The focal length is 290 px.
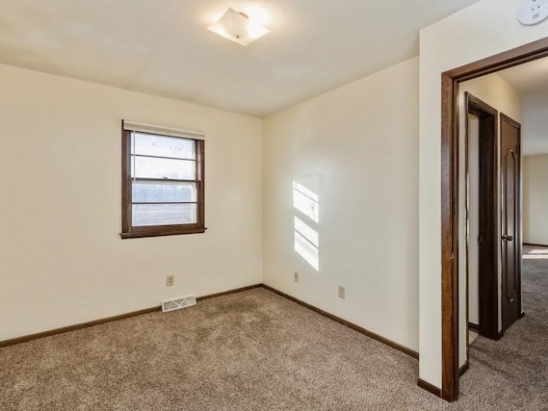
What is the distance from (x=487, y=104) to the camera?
2.41 metres

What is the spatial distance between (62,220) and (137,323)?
1230 mm

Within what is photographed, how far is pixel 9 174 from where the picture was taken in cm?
257

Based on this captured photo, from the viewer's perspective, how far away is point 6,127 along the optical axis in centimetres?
255

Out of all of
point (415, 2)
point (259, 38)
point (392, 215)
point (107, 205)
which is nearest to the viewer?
point (415, 2)

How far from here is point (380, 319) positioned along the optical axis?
2564mm

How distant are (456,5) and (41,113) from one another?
3.34 metres

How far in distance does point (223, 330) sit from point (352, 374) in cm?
128

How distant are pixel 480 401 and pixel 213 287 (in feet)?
9.37

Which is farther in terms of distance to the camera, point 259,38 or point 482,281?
point 482,281

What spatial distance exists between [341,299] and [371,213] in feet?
3.16

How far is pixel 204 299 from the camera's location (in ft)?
11.9

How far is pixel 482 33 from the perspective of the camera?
5.31ft

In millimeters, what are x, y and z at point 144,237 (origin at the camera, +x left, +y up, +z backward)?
(1411, -351, -3230)

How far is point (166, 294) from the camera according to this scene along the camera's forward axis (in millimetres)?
3387

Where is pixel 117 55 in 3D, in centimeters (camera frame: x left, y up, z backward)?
(125, 120, -236)

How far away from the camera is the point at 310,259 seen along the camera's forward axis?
131 inches

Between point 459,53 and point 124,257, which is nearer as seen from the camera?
point 459,53

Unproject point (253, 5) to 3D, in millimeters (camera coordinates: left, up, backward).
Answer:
(117, 1176, -1712)

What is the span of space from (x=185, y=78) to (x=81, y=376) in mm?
2574

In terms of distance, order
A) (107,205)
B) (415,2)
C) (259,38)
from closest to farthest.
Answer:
1. (415,2)
2. (259,38)
3. (107,205)

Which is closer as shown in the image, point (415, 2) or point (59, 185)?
point (415, 2)

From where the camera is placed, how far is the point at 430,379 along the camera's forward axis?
1.87m
